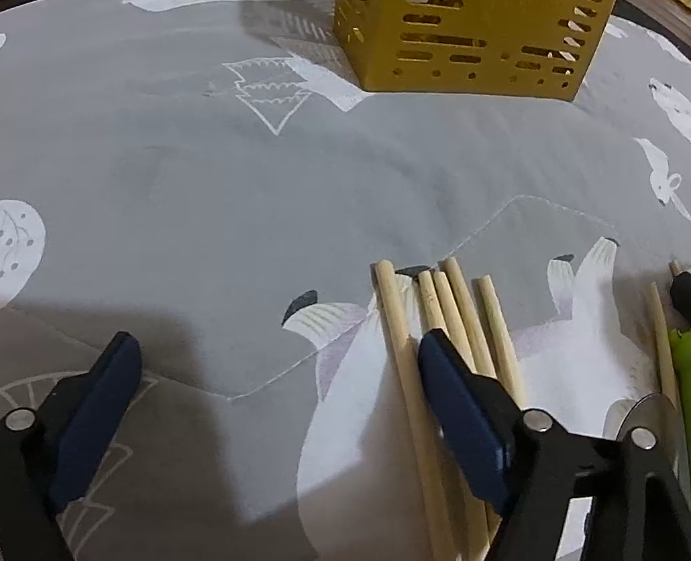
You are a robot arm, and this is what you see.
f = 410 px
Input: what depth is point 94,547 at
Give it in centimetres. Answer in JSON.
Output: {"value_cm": 8.1}
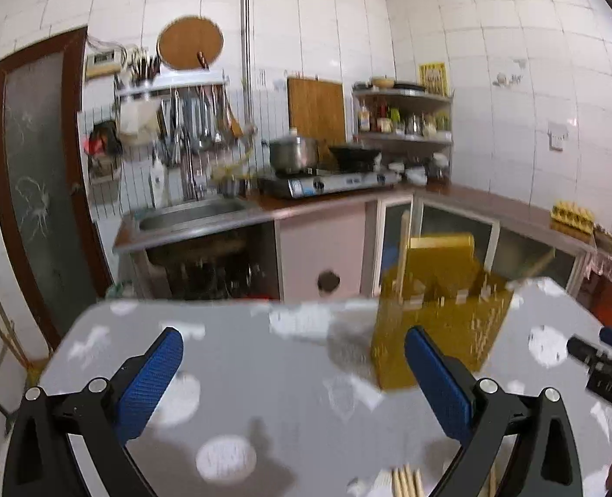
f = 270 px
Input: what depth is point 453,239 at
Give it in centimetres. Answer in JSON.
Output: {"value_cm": 30.2}
